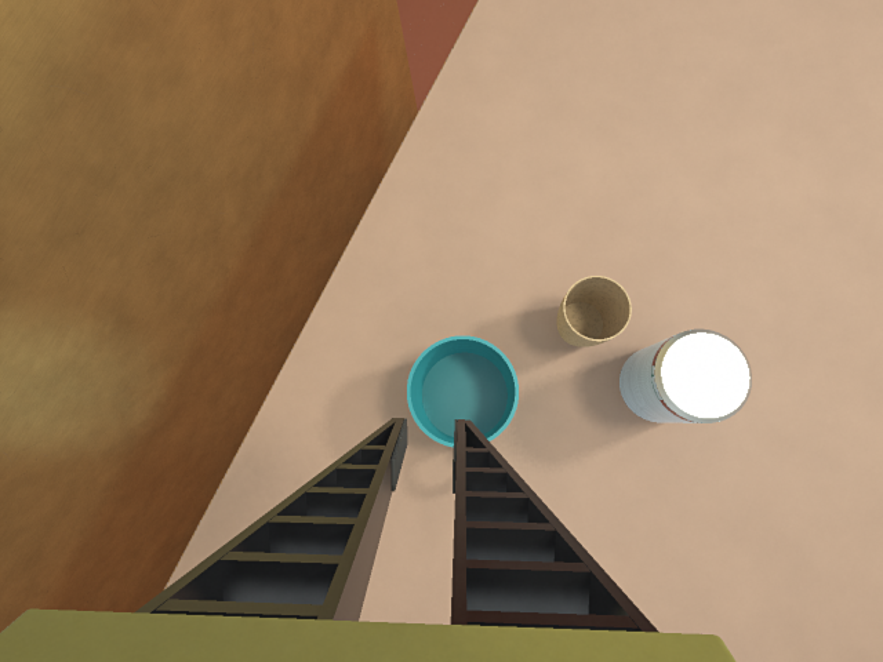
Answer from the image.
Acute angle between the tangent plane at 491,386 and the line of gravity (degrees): 90°
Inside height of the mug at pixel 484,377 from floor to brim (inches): 2.9 inches
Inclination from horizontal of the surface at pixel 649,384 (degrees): 89°
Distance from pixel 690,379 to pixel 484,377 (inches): 7.5 inches
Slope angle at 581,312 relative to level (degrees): 0°
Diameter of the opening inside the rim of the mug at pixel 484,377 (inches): 3.5 inches
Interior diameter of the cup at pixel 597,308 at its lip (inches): 2.2 inches
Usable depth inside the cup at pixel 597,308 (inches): 2.9 inches
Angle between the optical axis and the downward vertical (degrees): 10°
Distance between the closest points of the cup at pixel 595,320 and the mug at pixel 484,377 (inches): 2.3 inches
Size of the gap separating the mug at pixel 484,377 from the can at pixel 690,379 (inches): 4.1 inches
